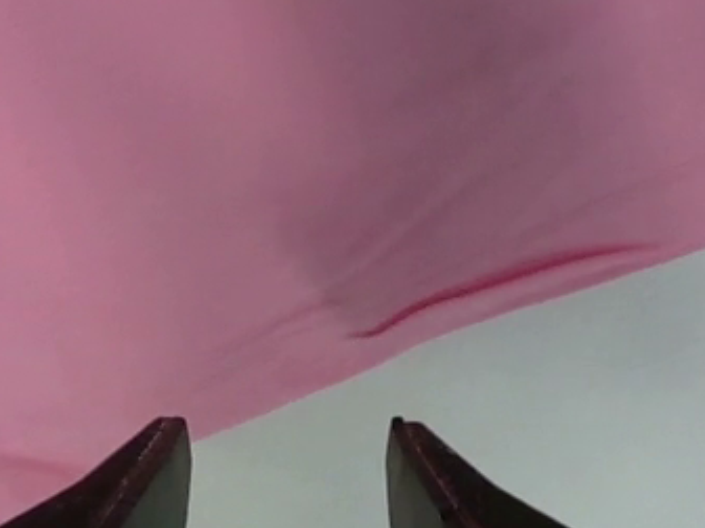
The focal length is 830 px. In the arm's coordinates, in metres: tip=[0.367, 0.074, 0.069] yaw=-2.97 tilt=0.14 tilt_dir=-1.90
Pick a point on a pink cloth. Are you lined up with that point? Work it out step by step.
Pink cloth: at (78, 128)
Where the gripper would land: (268, 230)
Error right in the picture ~ -0.040 m
Error up in the picture ~ 0.029 m
Picture right, in the arm's axes = (cos(yaw), sin(yaw)) = (cos(-2.97), sin(-2.97)) = (-0.985, -0.171)
Picture up, in the arm's axes = (-sin(yaw), cos(yaw)) = (0.171, -0.985)
Move = error right * picture right + error up * picture up = -0.040 * (-0.985, -0.171) + 0.029 * (0.171, -0.985) = (0.044, -0.022) m
New position = tip + move = (0.367, 0.074) + (0.044, -0.022) = (0.411, 0.052) m
Length of the move = sqrt(0.044**2 + (-0.022)**2) = 0.049 m
Lined up (within 0.02 m)? 0.049 >= 0.02, so no
